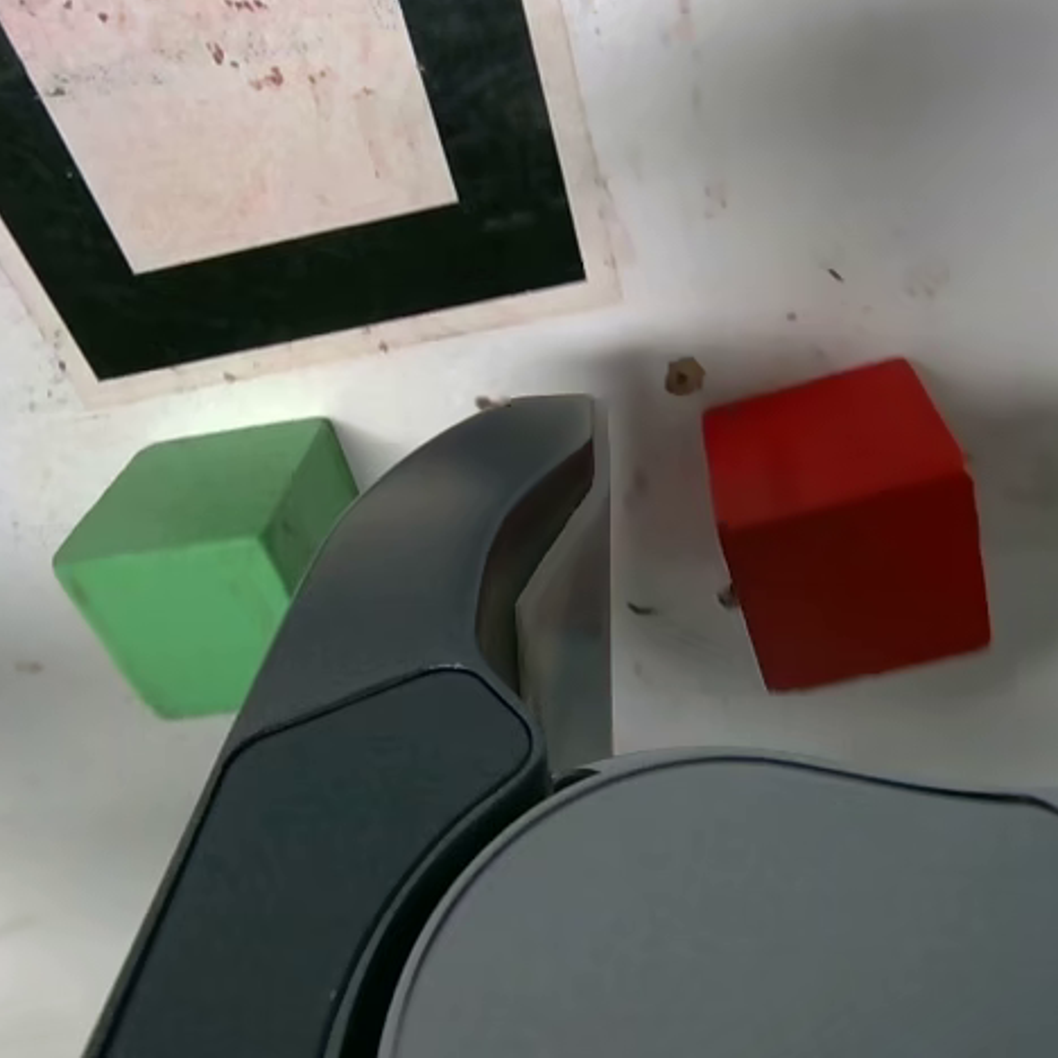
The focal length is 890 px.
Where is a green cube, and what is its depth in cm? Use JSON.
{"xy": [206, 559], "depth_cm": 14.8}
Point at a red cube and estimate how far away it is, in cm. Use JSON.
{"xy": [848, 523], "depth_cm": 13.7}
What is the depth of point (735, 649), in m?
0.204
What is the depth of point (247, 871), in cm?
6.3
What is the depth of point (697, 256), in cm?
15.1
